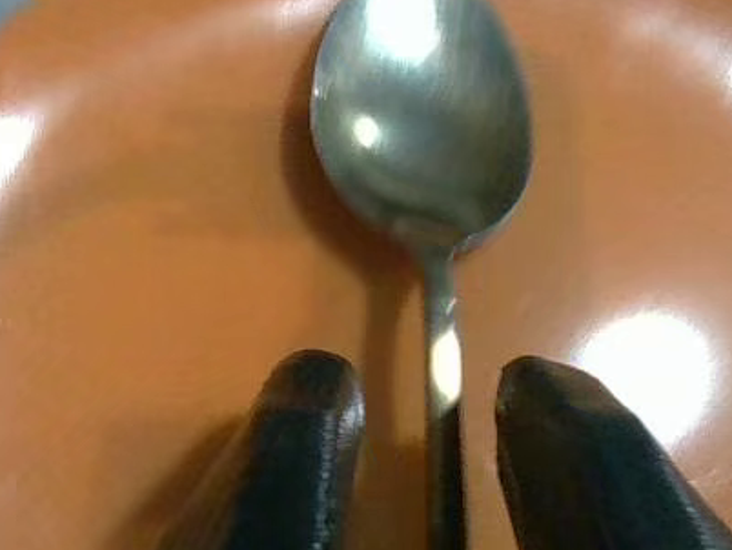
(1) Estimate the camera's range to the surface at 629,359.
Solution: The surface at 629,359 sits 12.4 cm from the camera.
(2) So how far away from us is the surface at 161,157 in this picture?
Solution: Judging by eye, the surface at 161,157 is 12.1 cm from the camera.
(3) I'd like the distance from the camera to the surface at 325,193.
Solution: The photo places the surface at 325,193 at a depth of 12.7 cm.
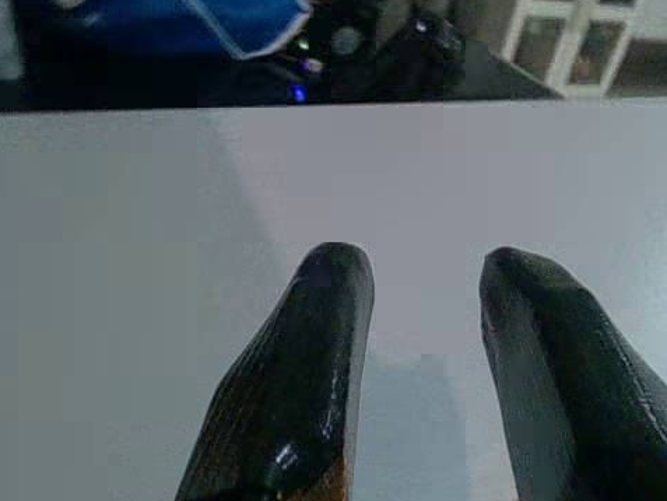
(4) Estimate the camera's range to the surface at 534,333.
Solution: The surface at 534,333 sits 7.1 cm from the camera.
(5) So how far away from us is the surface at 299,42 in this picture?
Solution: Judging by eye, the surface at 299,42 is 64.0 cm from the camera.
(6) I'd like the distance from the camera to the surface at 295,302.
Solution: The photo places the surface at 295,302 at a depth of 7.7 cm.
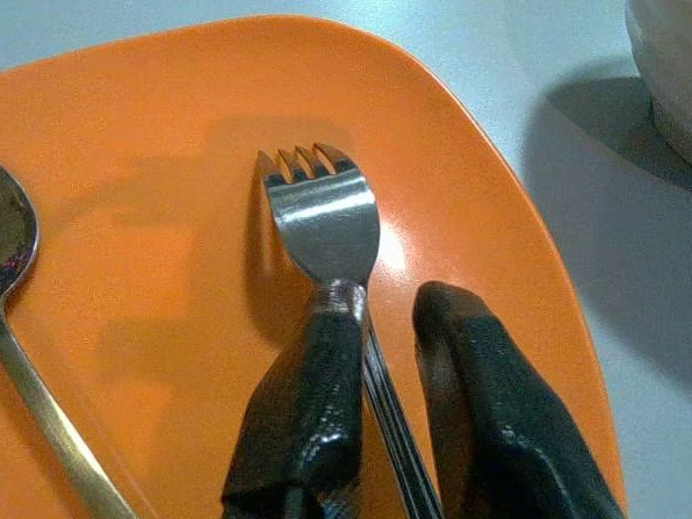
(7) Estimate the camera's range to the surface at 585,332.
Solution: The surface at 585,332 sits 11.8 cm from the camera.
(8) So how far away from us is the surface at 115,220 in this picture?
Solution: Judging by eye, the surface at 115,220 is 12.9 cm from the camera.
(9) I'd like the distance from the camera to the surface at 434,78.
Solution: The photo places the surface at 434,78 at a depth of 15.1 cm.
